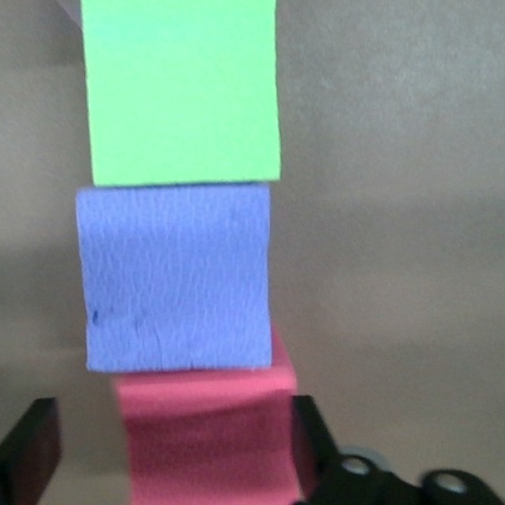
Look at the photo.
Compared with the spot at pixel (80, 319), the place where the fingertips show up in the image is lower.
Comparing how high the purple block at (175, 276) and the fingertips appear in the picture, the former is higher.
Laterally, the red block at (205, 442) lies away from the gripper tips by 1.0 centimetres to the right.
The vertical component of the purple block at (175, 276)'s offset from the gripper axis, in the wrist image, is 5.1 centimetres up.
